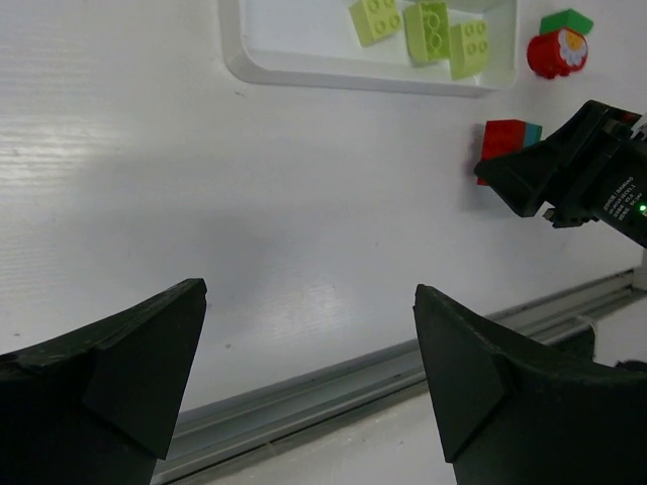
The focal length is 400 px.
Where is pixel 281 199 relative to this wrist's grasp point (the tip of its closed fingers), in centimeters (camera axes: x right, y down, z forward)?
(-2.8, -5.4, 17.0)

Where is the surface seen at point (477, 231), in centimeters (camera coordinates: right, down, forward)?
(17.1, -1.6, 44.0)

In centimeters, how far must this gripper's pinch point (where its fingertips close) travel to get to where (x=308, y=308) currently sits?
20.3

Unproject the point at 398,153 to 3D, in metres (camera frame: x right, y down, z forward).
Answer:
(0.070, -0.087, 0.369)

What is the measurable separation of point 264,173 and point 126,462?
0.242 meters

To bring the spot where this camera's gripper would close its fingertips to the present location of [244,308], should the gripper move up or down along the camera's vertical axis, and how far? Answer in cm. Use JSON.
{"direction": "down", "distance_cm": 3.4}

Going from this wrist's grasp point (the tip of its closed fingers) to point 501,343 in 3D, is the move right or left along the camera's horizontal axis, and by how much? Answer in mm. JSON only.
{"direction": "right", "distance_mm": 46}

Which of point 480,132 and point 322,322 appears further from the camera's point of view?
point 480,132

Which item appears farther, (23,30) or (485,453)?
(23,30)

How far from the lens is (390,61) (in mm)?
346

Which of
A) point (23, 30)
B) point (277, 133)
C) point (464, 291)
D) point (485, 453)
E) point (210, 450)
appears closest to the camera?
point (485, 453)

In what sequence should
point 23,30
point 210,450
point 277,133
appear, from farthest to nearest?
point 210,450
point 277,133
point 23,30

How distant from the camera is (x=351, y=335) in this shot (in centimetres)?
37.7

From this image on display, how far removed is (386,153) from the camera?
0.363 metres

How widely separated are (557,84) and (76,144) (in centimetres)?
50.4

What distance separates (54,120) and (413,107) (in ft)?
0.936

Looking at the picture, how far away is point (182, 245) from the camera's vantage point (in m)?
0.287

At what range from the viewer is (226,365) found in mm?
320

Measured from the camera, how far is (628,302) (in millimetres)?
649

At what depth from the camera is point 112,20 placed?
9.62 inches

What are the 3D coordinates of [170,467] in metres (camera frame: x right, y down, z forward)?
(-0.124, 0.179, 0.317)

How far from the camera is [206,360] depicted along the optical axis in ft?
1.019

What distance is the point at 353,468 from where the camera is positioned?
1.310 feet

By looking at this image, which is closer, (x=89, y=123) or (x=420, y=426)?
(x=89, y=123)

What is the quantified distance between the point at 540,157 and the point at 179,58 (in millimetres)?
292

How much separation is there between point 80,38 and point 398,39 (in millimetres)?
246

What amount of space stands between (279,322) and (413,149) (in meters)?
0.204
